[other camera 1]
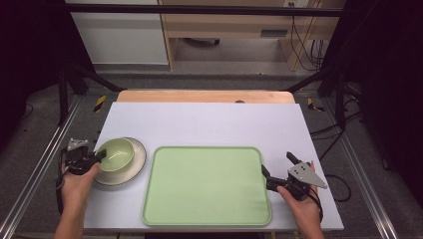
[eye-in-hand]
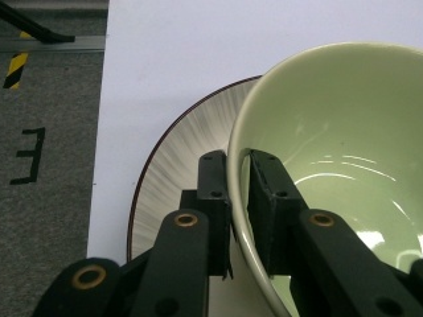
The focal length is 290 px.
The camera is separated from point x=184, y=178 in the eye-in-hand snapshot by 5.4 inches.
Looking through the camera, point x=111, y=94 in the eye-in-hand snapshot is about 7.1 inches away.
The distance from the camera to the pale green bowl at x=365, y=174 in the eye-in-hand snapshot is 5.3 inches.
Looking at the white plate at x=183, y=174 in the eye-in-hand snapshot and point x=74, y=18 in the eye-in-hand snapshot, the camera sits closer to the white plate at x=183, y=174 in the eye-in-hand snapshot.
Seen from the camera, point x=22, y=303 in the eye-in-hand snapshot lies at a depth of 24.8 inches.
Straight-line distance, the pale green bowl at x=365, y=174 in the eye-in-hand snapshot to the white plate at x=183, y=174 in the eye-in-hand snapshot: 3.4 inches.
